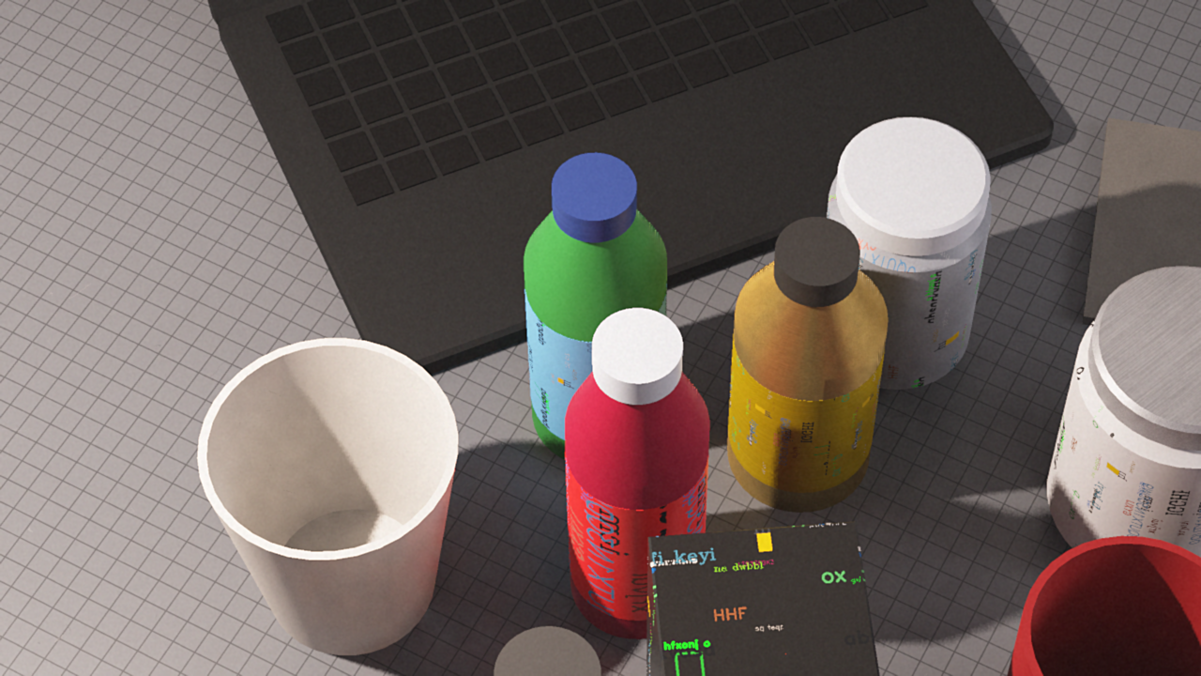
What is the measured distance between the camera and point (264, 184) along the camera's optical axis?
45.50 inches

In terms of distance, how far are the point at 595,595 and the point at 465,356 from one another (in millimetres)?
131

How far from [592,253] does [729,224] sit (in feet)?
0.53

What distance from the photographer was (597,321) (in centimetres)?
99.3

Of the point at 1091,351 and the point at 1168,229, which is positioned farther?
the point at 1168,229

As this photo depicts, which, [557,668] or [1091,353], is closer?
[557,668]

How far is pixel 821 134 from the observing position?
115.3cm

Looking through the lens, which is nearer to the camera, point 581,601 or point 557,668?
point 557,668

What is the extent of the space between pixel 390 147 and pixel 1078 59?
0.30m

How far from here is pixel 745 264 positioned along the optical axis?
1.13m

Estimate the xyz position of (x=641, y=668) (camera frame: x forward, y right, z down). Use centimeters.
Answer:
(102.8, 1.5, 12.3)

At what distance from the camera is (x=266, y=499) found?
1030mm

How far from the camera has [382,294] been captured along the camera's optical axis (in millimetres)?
1109

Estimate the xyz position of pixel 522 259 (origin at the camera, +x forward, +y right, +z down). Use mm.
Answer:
(1118, -32, -32)

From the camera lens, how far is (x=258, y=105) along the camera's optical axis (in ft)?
3.82

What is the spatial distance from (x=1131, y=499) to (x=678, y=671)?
204 millimetres

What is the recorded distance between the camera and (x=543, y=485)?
1073 mm
